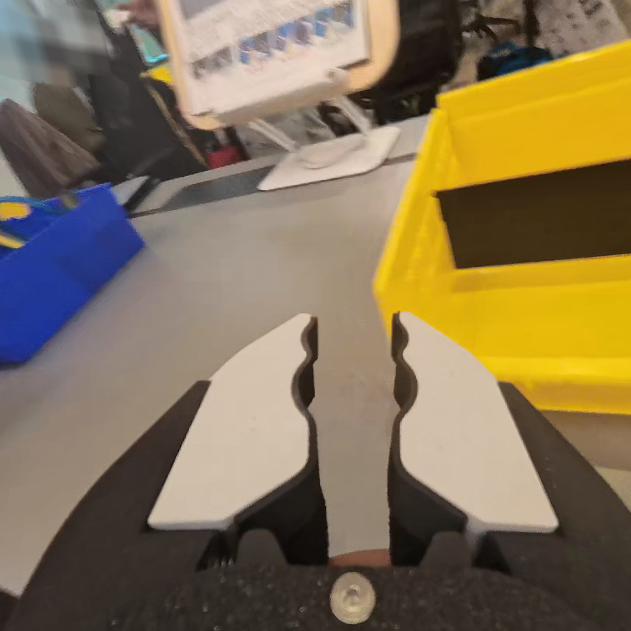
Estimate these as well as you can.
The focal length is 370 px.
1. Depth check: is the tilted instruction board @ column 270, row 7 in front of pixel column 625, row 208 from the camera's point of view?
no
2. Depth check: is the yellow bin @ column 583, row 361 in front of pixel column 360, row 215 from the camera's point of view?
yes
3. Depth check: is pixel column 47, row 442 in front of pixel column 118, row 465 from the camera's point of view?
no
